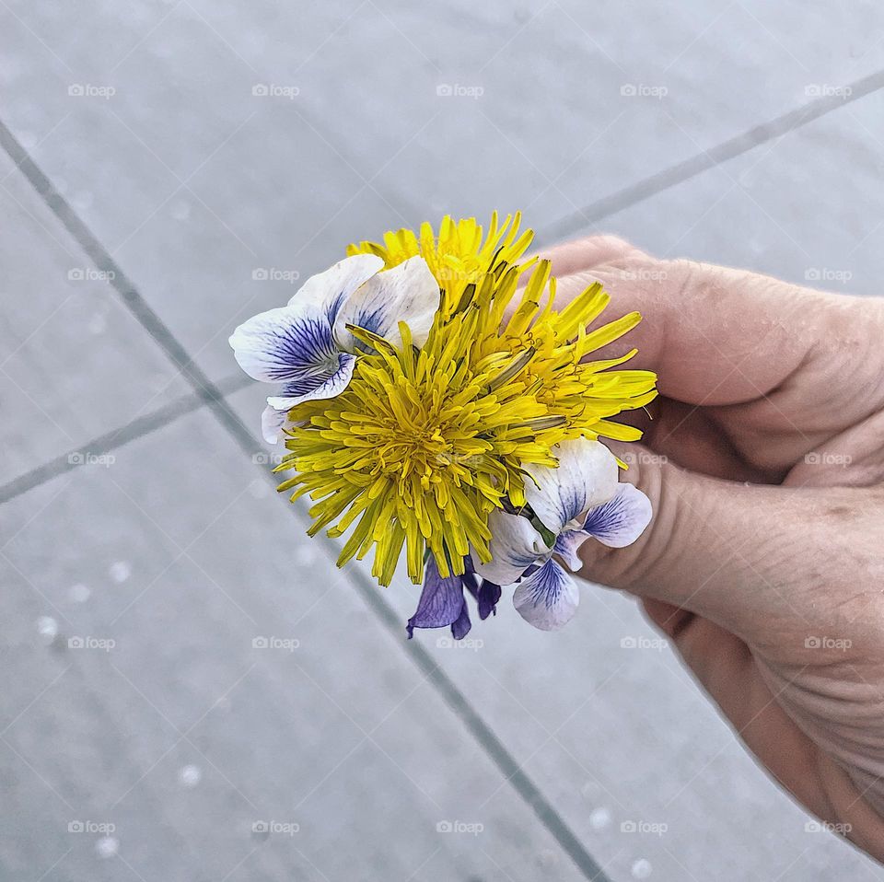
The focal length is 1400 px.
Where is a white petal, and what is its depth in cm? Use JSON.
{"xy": [284, 344], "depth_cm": 21.7}
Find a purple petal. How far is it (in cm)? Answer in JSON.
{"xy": [439, 603], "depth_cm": 23.5}
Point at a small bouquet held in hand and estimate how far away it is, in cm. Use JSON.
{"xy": [451, 417], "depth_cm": 21.5}
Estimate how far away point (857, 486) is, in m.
0.276
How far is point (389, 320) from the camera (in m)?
0.216
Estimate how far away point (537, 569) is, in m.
0.229
